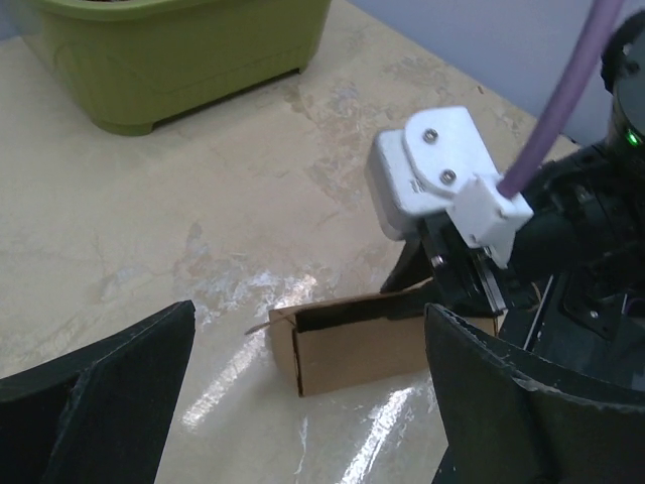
[request] How far is point (373, 44) from where the picture was taken? Use a full sentence.
[reply] The distance between the camera and point (373, 44) comes out to 66.7 centimetres.
[request] How far into the scene is point (456, 420), counting from the camera? Use a full sentence.
[reply] Point (456, 420) lies at roughly 11.0 centimetres from the camera.
[request] closer one? point (46, 358) / point (550, 136)
Use a full sentence.
[reply] Depth-wise, of point (46, 358) and point (550, 136), the nearer is point (550, 136).
[request] Say how far point (456, 420) is from point (46, 358). Use a full sentence.
[reply] In the real scene, point (456, 420) and point (46, 358) are separated by 35.5 centimetres, point to point.
[request] Is point (430, 317) nearer the camera than point (147, 99), or is it the reverse? Use a full sentence.
[reply] Between point (430, 317) and point (147, 99), the one more in the foreground is point (430, 317).
[request] How far do you reckon point (67, 292) is from point (373, 44)? Use a full sentence.
[reply] Point (67, 292) and point (373, 44) are 58.7 centimetres apart.
